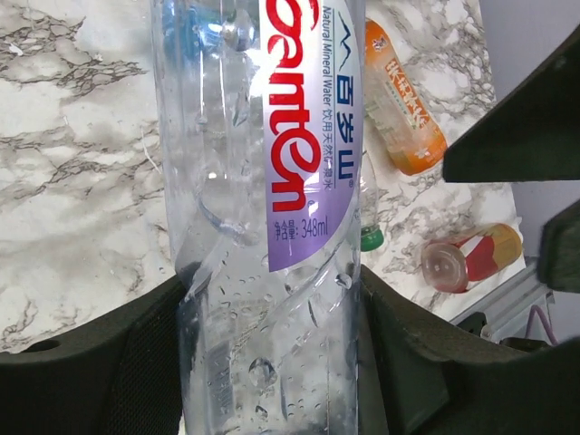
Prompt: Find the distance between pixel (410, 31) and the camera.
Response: 20.9 inches

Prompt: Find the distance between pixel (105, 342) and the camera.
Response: 3.0 inches

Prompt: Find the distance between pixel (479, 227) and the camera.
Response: 21.7 inches

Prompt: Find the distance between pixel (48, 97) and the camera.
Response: 11.8 inches

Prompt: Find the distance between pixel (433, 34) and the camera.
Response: 22.0 inches

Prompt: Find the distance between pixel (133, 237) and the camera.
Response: 13.0 inches

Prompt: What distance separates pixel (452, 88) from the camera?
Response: 22.8 inches

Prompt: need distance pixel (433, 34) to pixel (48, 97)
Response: 19.6 inches

